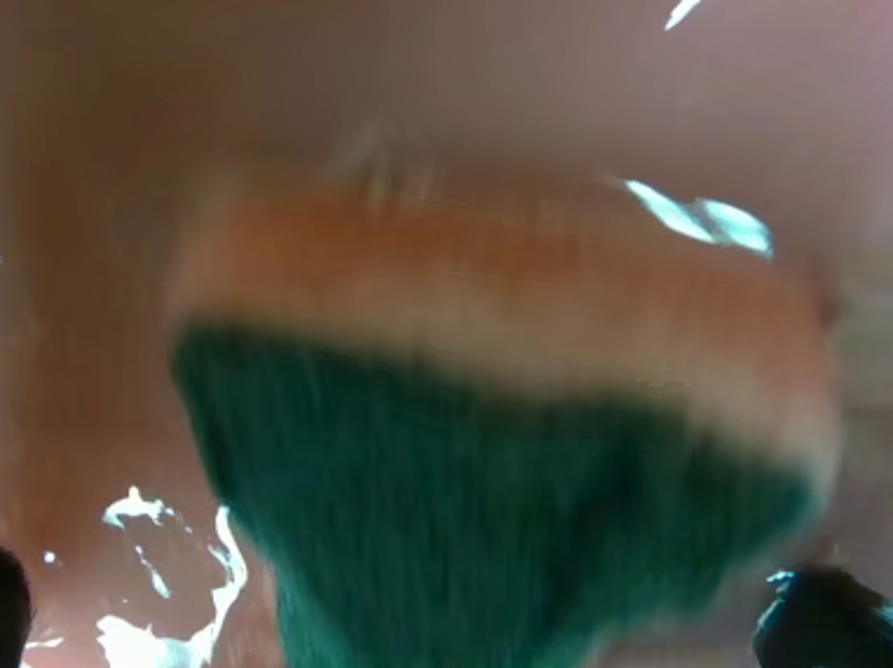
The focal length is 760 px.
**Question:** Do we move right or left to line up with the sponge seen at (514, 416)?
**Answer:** Right for the sponge seen at (514, 416).

